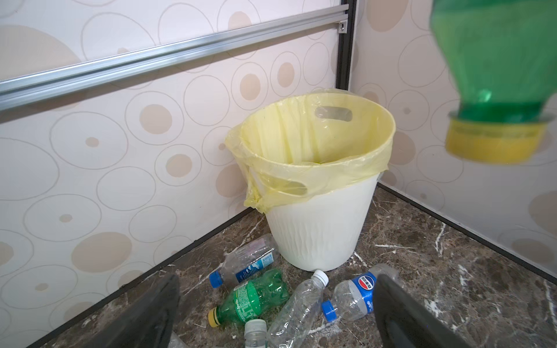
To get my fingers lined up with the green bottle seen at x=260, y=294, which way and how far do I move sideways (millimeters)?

28 mm left

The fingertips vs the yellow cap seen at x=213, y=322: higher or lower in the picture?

higher

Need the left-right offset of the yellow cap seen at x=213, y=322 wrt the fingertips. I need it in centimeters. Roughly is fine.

12 cm left

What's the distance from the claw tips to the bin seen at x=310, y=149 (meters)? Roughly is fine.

0.45 m

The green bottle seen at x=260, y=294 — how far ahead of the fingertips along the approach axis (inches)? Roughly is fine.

7 in

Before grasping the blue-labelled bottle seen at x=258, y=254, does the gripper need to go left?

yes

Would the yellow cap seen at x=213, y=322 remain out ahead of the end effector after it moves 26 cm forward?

no

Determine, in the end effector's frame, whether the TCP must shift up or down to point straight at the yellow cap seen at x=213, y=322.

down

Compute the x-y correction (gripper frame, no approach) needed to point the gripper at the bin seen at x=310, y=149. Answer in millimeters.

97 mm right / 90 mm down

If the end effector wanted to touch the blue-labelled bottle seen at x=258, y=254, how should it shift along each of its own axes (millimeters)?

37 mm left / 266 mm down / 261 mm forward

